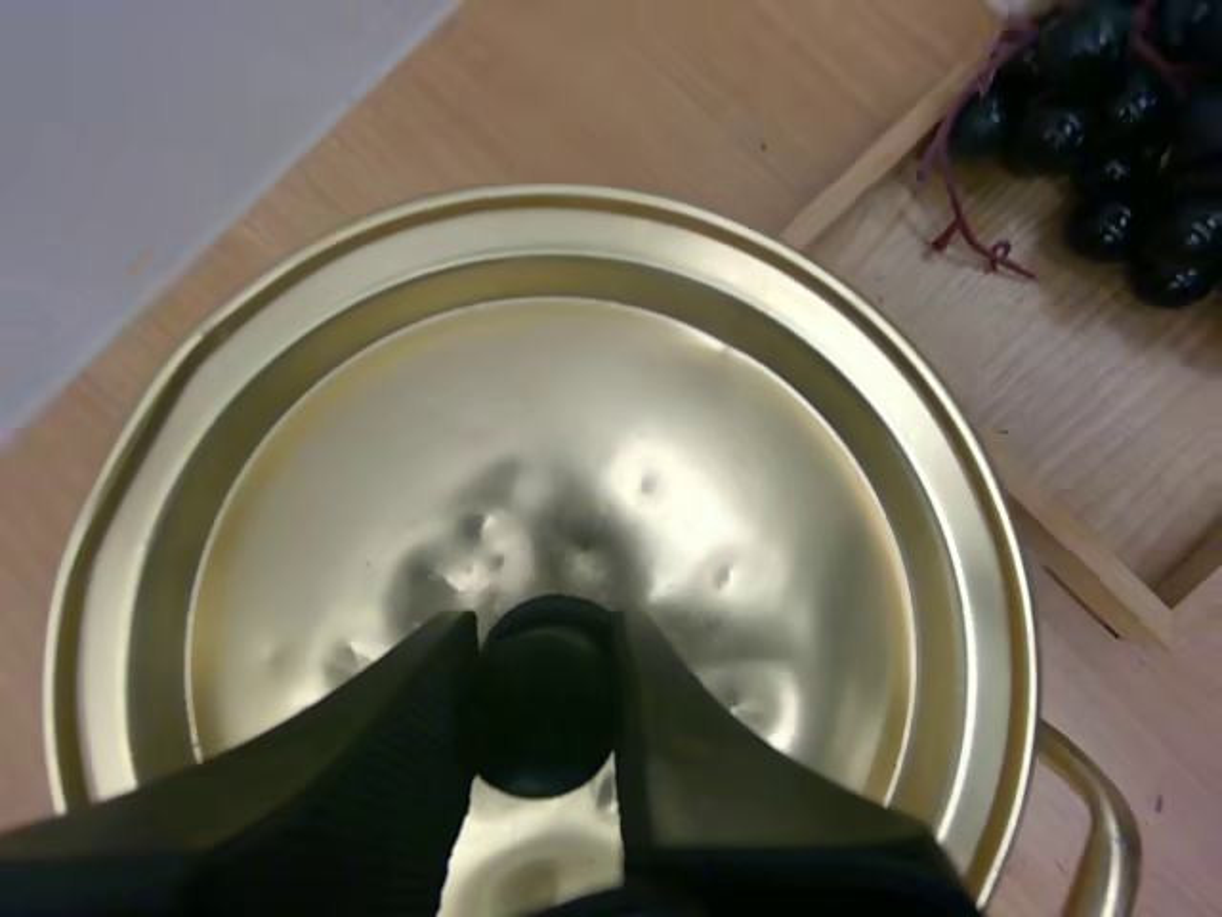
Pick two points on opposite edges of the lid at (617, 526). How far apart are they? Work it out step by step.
Real size ≈ 17.3 cm
Edges: (104, 475), (1020, 567)
Size in pixels = √((1020 - 104)² + (567 - 475)²) = 921 px
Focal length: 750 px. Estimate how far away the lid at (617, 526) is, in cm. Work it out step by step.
Distance = focal length · real size / size in pixels = 750 · 17.3 / 921 = 14.1 cm
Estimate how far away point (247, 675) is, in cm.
14.6
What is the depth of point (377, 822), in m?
0.082
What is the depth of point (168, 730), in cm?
14.0
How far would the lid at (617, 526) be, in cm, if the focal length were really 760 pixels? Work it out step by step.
Distance = focal length · real size / size in pixels = 760 · 17.3 / 921 = 14.3 cm
